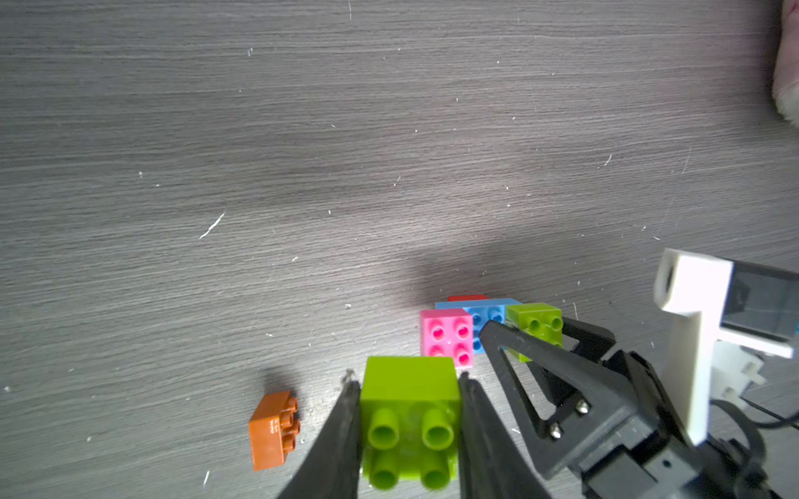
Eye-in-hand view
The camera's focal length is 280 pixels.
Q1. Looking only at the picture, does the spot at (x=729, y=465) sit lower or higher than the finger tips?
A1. lower

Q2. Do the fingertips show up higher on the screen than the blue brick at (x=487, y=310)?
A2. no

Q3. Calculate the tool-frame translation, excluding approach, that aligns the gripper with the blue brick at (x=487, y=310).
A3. right by 2.3 inches / down by 1.7 inches

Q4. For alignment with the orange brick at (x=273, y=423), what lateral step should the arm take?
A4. left by 3.5 inches

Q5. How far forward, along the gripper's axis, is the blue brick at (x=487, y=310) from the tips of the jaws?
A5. 3.8 inches

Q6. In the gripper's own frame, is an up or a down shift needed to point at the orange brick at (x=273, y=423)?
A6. down

